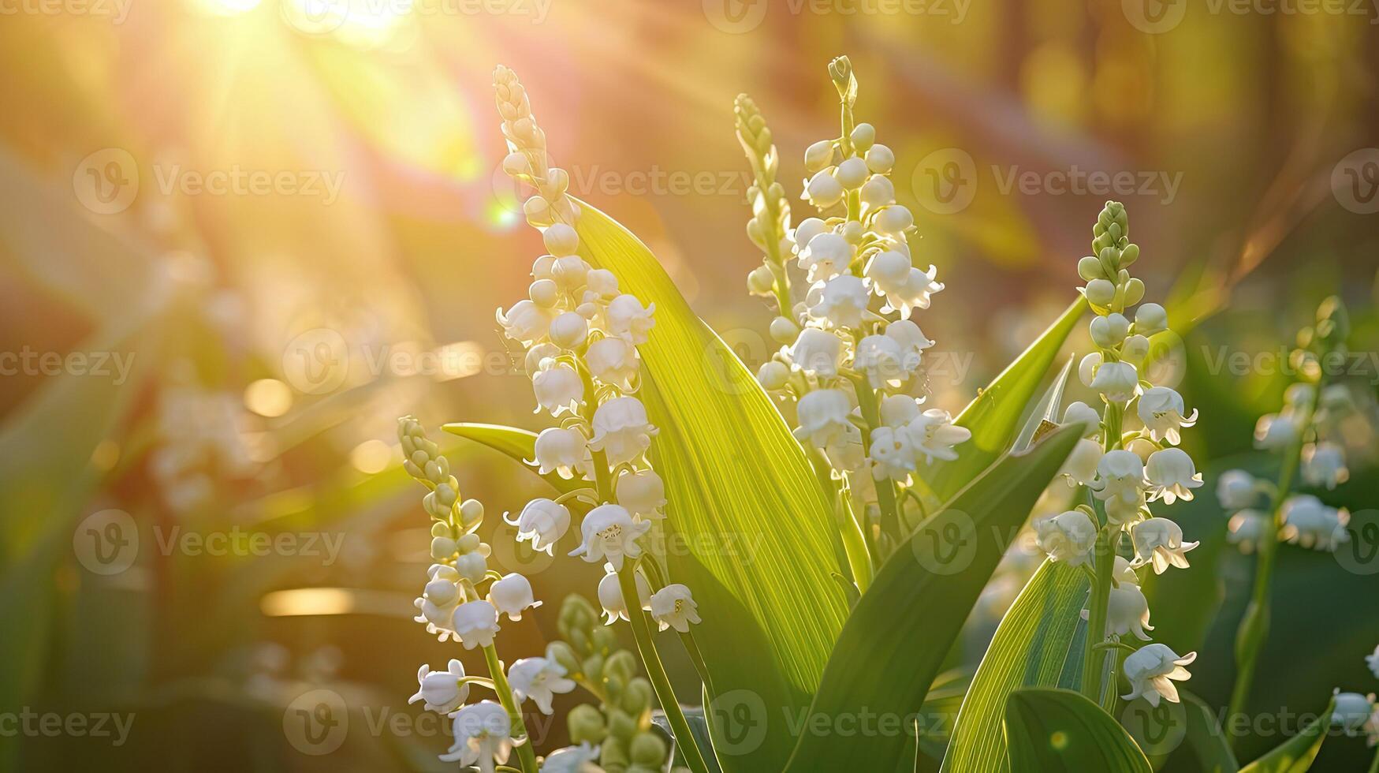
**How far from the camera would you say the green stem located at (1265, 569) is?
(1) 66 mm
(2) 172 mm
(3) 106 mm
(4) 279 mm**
(2)

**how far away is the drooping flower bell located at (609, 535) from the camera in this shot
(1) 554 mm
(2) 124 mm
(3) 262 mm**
(2)

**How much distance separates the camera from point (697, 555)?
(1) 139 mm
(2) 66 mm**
(1)

